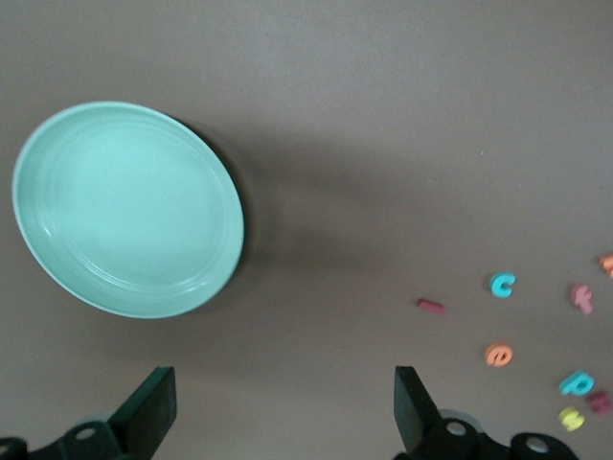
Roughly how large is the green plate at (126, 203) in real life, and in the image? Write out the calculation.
True size ≈ 20.1 cm
Edge pixels: (19, 155), (236, 264)
Size in pixels = √((236 − 19)² + (264 − 155)²) = 243 px
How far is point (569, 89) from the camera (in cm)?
31.1
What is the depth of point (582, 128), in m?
0.322
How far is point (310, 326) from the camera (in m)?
0.392
